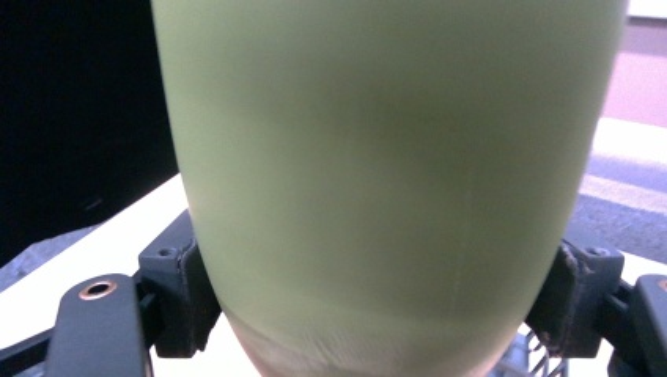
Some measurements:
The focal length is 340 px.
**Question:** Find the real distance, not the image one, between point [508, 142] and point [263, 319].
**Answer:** 5.0 cm

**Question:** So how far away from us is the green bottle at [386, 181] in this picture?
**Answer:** 4.4 cm

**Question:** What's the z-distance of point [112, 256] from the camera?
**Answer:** 40.7 cm

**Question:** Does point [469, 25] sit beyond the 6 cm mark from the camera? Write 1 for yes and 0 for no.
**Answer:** 0

